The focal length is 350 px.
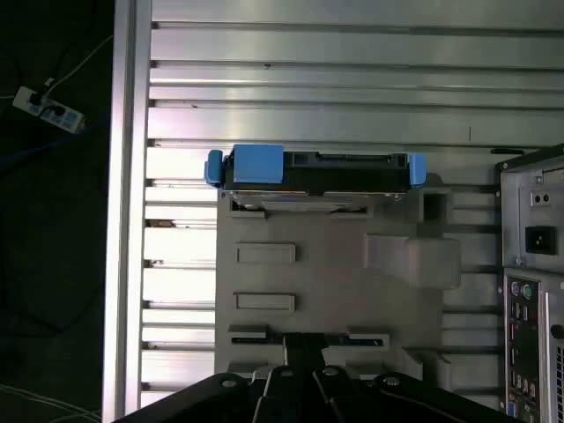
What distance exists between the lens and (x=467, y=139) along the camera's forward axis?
0.34 metres

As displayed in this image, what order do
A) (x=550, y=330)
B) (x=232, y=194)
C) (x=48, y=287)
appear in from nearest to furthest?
(x=232, y=194)
(x=550, y=330)
(x=48, y=287)

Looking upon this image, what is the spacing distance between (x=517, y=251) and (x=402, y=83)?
7.72 inches

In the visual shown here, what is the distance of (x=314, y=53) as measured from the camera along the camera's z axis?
0.35m

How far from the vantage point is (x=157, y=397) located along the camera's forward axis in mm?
335

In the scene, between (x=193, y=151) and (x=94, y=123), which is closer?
(x=193, y=151)

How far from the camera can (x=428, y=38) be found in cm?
34.7

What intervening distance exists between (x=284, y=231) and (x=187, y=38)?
0.22 m

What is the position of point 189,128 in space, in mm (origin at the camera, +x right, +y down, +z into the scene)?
(-89, -86, 346)

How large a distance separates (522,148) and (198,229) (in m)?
0.33

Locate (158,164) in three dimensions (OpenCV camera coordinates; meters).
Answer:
(-0.120, -0.050, 0.345)

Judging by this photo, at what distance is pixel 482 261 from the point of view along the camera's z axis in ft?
1.12

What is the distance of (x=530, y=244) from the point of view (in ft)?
1.02

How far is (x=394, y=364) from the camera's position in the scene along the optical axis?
0.33 metres

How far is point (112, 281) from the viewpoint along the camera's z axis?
340mm

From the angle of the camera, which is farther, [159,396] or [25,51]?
[25,51]

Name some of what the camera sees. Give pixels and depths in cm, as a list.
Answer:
- tray [335,282]: 33.2 cm
- disk [317,174]: 18.9 cm
